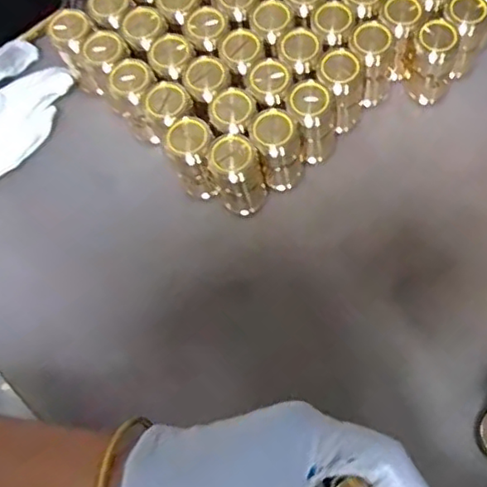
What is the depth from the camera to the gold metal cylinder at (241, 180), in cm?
42.1
